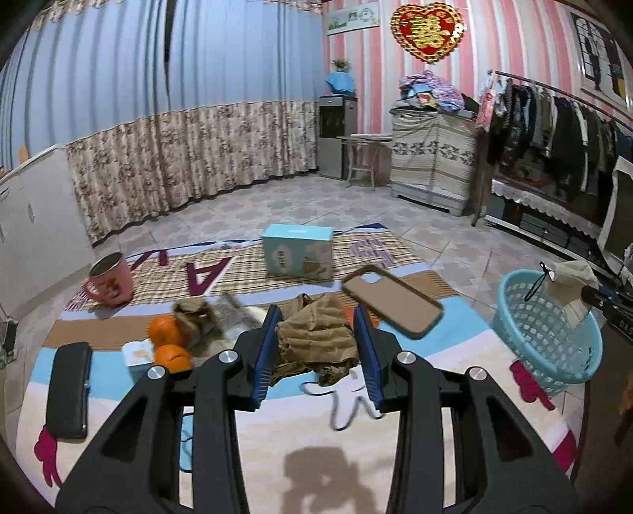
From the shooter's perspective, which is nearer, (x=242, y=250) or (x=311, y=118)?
(x=242, y=250)

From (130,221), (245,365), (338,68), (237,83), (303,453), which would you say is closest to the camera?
(245,365)

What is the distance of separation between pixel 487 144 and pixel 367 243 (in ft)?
6.593

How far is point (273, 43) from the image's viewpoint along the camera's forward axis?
1.963 meters

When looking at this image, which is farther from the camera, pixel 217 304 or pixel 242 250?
pixel 242 250

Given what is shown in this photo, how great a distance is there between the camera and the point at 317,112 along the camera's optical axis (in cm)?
271.9

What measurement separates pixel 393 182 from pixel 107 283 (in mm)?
2315

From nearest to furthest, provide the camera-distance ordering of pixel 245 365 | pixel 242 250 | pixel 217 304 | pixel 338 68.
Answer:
pixel 245 365 → pixel 217 304 → pixel 242 250 → pixel 338 68

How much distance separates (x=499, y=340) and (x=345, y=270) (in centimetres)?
26.8

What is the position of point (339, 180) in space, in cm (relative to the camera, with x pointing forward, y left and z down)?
(278.6, -27.5, -83.8)

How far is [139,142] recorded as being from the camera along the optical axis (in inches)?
60.88

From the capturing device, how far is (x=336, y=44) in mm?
2291

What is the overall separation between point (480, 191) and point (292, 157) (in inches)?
83.45

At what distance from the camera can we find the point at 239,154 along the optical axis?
7.799 ft

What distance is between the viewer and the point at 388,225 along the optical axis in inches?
66.87

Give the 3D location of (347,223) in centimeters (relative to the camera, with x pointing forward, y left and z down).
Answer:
(170.8, -22.1, -19.4)

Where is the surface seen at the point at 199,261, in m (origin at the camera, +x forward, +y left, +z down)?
(0.426, 0.221, 0.018)

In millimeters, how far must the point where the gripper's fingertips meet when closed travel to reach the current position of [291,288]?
237

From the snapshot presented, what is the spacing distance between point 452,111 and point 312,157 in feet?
6.192

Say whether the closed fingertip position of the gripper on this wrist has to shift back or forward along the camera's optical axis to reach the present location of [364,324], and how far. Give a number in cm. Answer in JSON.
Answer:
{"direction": "back", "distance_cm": 3.2}

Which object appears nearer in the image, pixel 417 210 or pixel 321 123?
pixel 417 210

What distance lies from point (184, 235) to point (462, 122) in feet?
7.608

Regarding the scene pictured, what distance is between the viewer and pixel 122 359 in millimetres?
220

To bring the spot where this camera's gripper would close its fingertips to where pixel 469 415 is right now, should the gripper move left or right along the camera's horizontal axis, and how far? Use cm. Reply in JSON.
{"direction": "right", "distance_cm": 4.3}

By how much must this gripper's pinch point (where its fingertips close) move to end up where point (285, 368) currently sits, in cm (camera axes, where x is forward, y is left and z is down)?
(-3.4, 1.3, 1.6)

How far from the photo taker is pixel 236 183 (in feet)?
8.196

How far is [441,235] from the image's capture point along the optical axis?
61.20 inches
